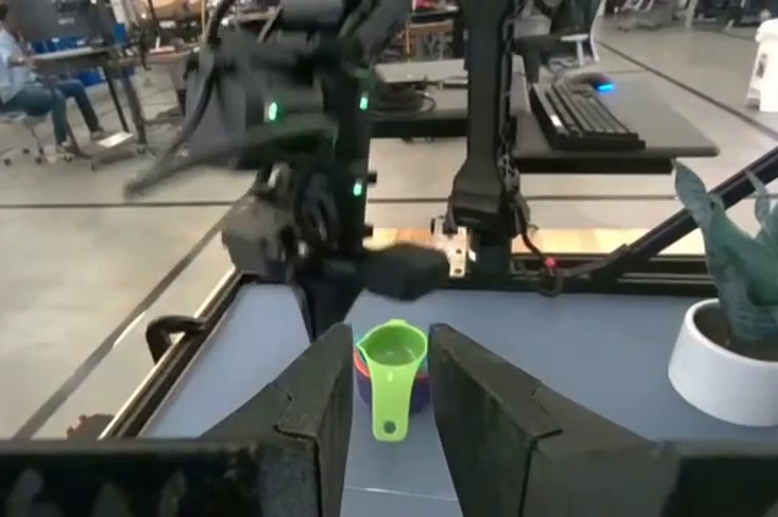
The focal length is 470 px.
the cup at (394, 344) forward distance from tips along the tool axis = 33 cm
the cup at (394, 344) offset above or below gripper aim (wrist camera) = 19 cm down
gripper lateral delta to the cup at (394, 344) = 4 cm to the right
